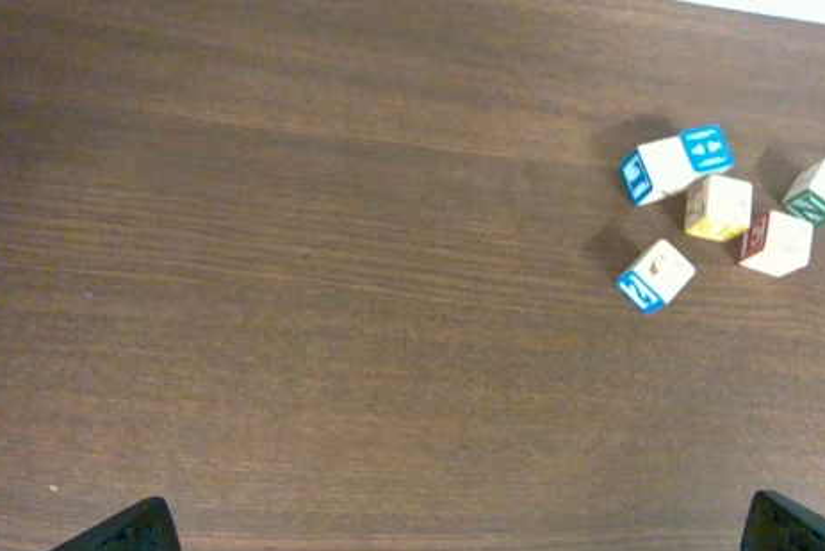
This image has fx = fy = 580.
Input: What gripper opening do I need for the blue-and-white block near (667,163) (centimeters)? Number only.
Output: 3.4
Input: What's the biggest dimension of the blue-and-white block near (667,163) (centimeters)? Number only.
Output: 7.1
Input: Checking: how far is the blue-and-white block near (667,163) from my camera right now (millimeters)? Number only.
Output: 371
